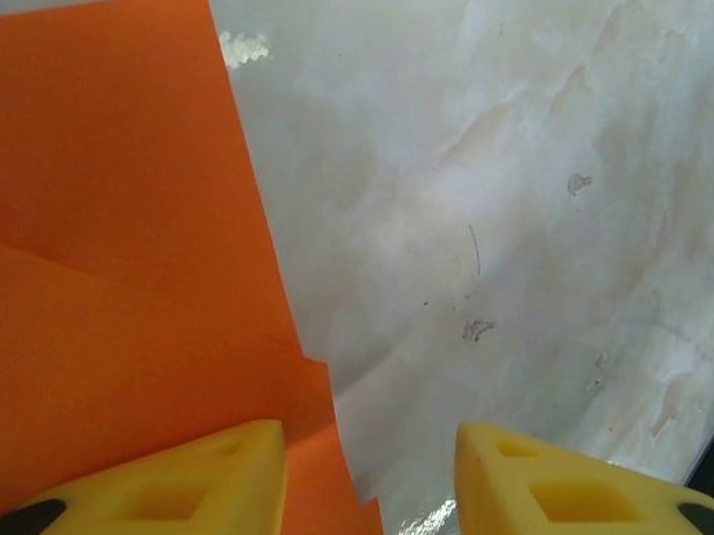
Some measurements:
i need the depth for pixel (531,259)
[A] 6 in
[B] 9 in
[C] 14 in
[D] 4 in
[A]
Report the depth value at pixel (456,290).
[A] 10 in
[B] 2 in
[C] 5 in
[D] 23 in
[C]
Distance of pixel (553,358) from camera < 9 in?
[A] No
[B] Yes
[B]
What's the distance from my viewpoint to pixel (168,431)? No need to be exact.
3 in.
